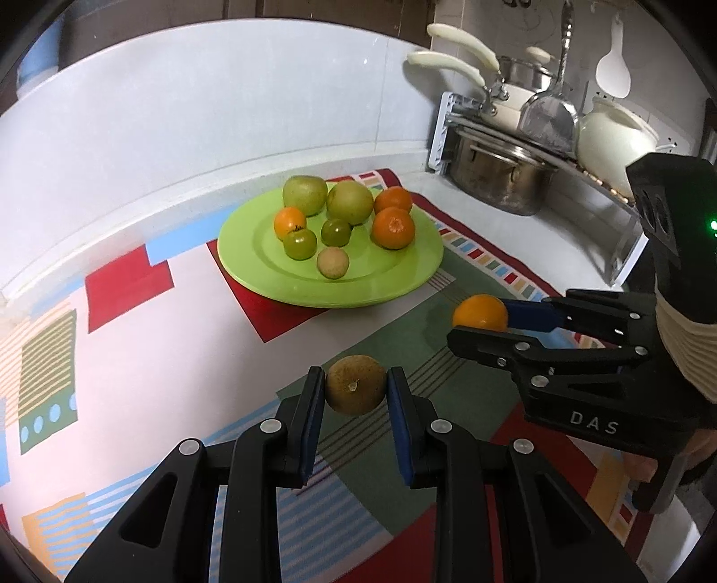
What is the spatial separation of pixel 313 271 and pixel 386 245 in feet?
0.240

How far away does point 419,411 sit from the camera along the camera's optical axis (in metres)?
0.088

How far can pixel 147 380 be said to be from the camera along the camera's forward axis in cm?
14.8

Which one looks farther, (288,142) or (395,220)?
(288,142)

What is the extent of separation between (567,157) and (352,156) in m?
0.339

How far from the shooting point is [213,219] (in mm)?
274

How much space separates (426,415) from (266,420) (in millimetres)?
52

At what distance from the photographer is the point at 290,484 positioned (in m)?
0.065

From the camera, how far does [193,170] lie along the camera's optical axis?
244 millimetres

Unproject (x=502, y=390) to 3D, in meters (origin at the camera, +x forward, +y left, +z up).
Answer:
(0.170, -0.105, -0.062)

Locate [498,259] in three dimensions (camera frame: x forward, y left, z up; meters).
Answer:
(0.286, -0.166, 0.052)

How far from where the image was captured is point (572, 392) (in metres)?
0.071

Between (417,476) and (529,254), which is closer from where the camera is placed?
(417,476)

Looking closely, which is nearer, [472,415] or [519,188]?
[472,415]

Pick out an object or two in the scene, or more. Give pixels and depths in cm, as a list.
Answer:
- green plate [395, 283]: 21.6 cm
- patterned mat [135, 341]: 16.8 cm
- white tiled wall [202, 112]: 20.6 cm
- small brown fruit [355, 390]: 10.6 cm
- orange fruit [480, 312]: 14.6 cm
- steel pot [498, 180]: 36.6 cm

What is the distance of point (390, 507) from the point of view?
116 millimetres

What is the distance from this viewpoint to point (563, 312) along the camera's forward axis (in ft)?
0.434

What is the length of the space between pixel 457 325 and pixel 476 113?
1.538ft
